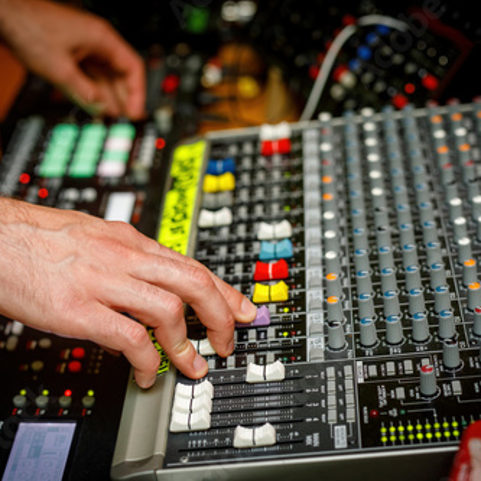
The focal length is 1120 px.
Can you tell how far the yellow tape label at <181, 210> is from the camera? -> 71.5 centimetres
